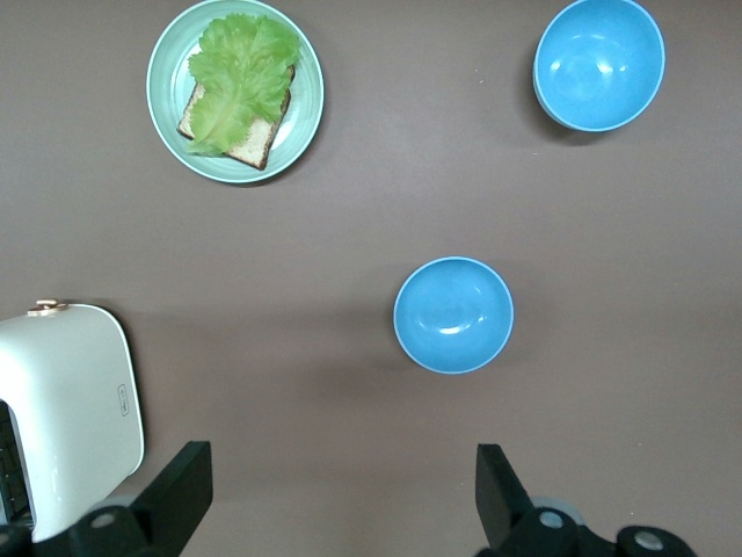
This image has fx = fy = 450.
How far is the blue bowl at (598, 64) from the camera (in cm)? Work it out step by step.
True span ≈ 13.3 cm
Edge pixels: (533, 66), (663, 66)
Span in pixels = 663 − 533 = 130 px
Distance from the camera = focal length × true span / span in pixels = 450 × 13.3 / 130 = 46.0 cm
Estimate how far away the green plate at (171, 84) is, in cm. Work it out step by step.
True span ≈ 19.8 cm
Edge pixels: (146, 91), (322, 91)
Span in pixels = 322 − 146 = 176 px
Distance from the camera = focal length × true span / span in pixels = 450 × 19.8 / 176 = 50.6 cm
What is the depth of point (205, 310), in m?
0.560
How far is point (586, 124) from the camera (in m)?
0.497
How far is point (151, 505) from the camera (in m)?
0.114
